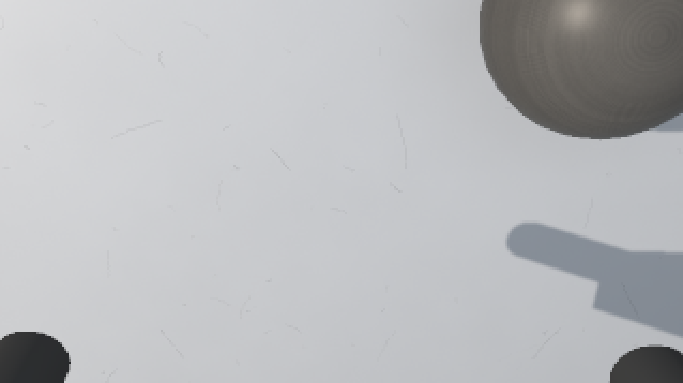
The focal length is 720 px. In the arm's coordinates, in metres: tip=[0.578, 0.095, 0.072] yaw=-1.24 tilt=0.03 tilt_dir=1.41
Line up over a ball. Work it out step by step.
Ball: at (615, 7)
Where the gripper would land: (328, 135)
Gap right in the image ~ 0.062 m
Gap up in the image ~ 0.053 m
Image right, in the arm's axes = (cos(yaw), sin(yaw)) = (cos(-1.24), sin(-1.24)) = (0.325, -0.946)
Image up, in the arm's axes = (-sin(yaw), cos(yaw)) = (0.946, 0.325)
Move = gap right * image right + gap up * image up = 0.062 * (0.325, -0.946) + 0.053 * (0.946, 0.325) = (0.070, -0.041) m
New position = tip + move = (0.578, 0.095) + (0.070, -0.041) = (0.648, 0.054) m
Distance to move = sqrt(0.070**2 + (-0.041)**2) = 0.081 m
Lined up already (within 0.02 m)? 0.081 >= 0.02, so no
